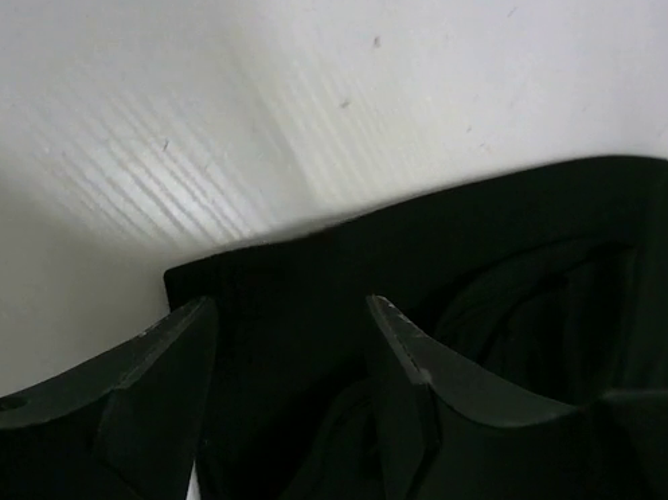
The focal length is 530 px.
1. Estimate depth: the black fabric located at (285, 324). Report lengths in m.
0.172 m
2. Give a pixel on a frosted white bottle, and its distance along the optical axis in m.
Frosted white bottle not visible
